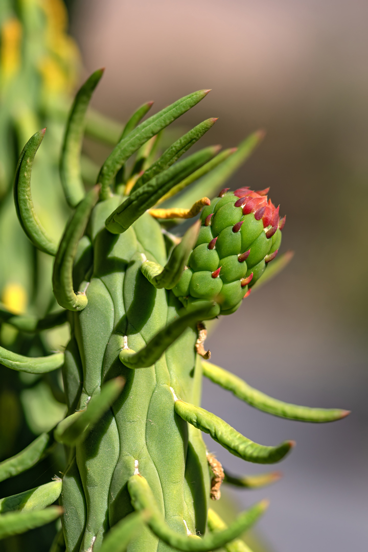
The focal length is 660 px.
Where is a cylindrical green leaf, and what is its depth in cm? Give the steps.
Pixel: (267, 400)
Opposite edges: (203, 373), (340, 419)
Size in the image = √((340 - 203)² + (419 - 373)²) = 145 px
Actual size ≈ 4.3 cm
Distance = focal length × actual size / size in the image = 660 × 4.3 / 145 = 19.6 cm
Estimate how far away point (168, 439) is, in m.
0.18
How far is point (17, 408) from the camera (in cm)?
25.6
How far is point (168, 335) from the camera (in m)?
0.16
